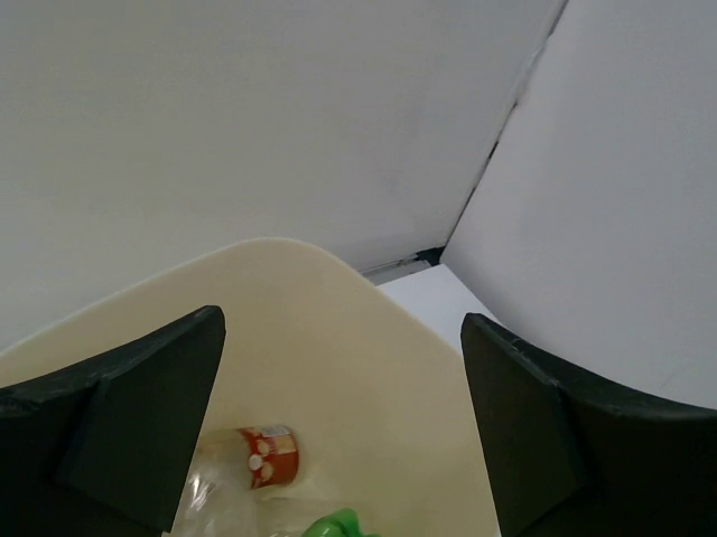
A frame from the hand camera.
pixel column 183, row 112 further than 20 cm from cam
Yes.
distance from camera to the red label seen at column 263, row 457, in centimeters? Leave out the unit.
35.4
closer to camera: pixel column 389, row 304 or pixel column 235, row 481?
pixel column 389, row 304
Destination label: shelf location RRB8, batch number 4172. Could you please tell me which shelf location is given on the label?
Shelf location RRB8.
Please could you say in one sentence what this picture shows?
The picture shows a dark two-fingered gripper above a cream-coloured container with a few items inside, set against pale surfaces.
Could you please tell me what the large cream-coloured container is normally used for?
It is normally used for holding or storing things.
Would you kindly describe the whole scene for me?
Two dark gripper fingers reach in from the lower left and lower right over a cream-coloured container with a rounded corner. Inside it are a clear, shiny item, something with a reddish-orange patterned label, and part of a bright green object. Plain pale walls or panels surround the container.
